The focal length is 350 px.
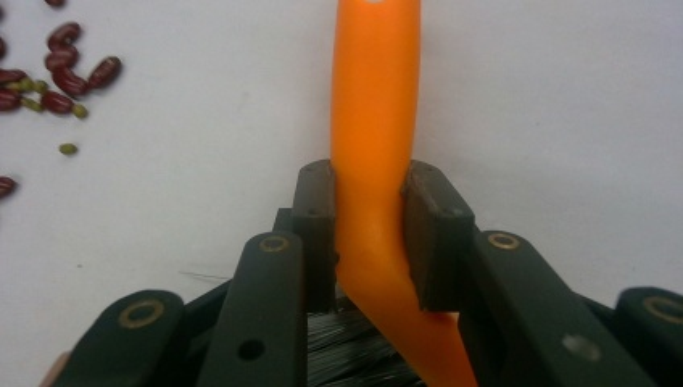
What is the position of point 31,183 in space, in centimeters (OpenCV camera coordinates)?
(-11.3, -0.4, 12.7)

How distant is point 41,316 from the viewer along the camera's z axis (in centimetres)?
11.4

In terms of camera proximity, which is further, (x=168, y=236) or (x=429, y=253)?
(x=168, y=236)

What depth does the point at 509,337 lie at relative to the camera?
2.11 inches

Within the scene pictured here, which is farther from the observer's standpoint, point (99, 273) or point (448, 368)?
point (99, 273)

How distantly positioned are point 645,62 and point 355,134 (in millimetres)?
115

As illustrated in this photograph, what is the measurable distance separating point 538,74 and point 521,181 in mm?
41

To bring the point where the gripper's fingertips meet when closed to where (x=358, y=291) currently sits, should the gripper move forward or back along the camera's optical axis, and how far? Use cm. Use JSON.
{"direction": "back", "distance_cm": 2.9}

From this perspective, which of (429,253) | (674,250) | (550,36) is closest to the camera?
(429,253)

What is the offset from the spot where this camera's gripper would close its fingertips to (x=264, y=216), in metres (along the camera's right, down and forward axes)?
(-0.034, -0.001, 0.005)

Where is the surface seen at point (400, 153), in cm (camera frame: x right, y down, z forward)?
(1.5, -1.0, 8.6)

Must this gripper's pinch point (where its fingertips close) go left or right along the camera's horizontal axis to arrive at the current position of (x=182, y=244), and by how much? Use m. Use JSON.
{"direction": "left", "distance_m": 0.062}

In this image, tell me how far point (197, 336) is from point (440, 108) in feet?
0.336

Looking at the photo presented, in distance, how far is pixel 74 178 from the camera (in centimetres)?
12.7

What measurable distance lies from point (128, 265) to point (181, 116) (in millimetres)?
56

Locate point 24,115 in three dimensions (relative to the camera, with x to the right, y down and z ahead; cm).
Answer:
(-12.3, -3.1, 13.6)

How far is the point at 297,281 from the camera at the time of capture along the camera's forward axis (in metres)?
0.060

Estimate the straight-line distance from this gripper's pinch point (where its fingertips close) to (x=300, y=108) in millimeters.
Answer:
48

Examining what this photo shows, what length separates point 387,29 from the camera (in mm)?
83

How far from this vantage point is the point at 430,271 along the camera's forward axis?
0.074 m

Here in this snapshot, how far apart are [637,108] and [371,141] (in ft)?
0.332

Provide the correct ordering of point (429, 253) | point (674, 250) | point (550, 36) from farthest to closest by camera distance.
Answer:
point (550, 36)
point (674, 250)
point (429, 253)

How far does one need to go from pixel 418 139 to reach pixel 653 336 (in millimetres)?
82

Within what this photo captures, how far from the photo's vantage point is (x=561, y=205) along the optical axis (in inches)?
4.37

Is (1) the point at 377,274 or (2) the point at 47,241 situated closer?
(1) the point at 377,274

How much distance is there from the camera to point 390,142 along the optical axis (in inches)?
3.31

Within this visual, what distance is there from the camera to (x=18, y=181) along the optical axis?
128mm
